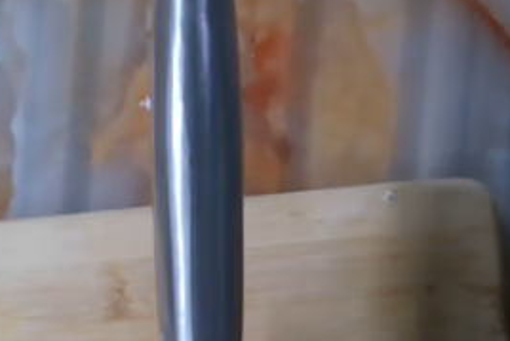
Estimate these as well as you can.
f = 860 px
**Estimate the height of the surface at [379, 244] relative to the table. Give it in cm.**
1.9 centimeters.

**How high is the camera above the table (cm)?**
31.5 centimeters.

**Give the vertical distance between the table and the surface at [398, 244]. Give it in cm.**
1.9 centimeters.

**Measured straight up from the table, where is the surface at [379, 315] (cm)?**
1.8 centimeters.

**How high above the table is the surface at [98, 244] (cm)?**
1.9 centimeters.

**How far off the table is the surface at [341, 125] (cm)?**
0.0 centimeters.

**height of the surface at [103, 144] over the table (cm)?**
0.0 centimeters.

